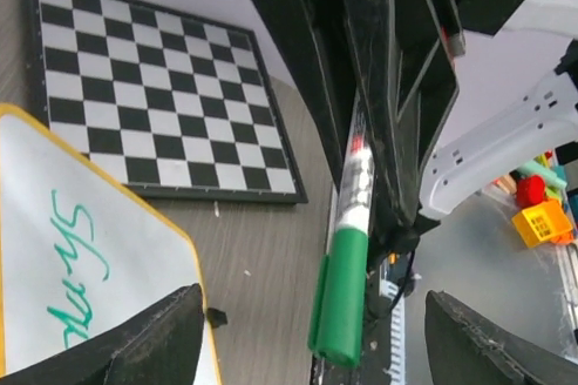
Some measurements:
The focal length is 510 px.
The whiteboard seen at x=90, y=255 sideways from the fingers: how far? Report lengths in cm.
Left: 14.3 cm
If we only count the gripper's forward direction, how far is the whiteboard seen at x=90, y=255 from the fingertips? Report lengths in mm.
114 mm
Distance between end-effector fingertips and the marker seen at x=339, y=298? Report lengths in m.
0.016 m
